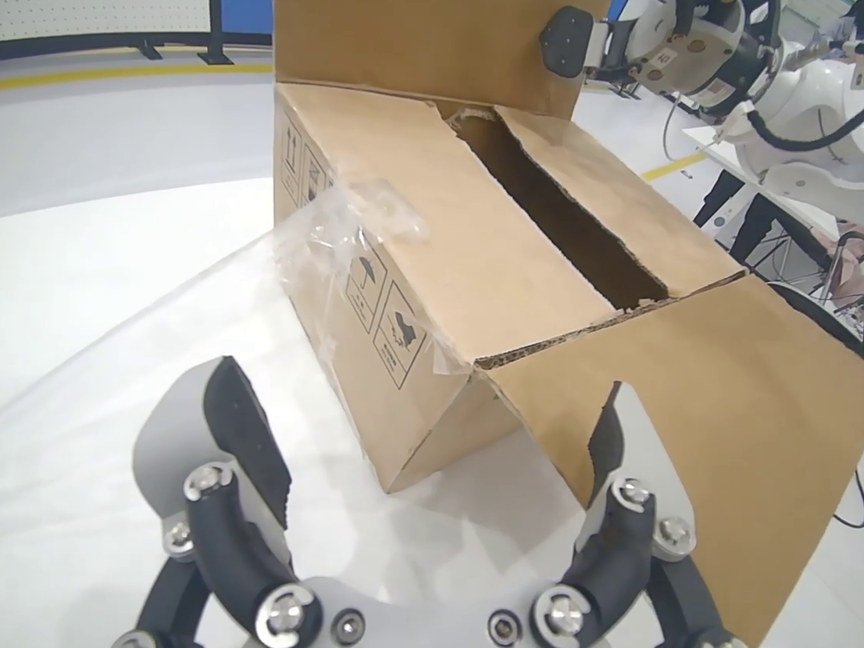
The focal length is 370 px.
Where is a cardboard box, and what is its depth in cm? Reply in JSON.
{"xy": [499, 272], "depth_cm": 18.8}
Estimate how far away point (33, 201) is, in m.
1.02
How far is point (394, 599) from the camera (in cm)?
23.2
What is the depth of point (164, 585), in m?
0.07
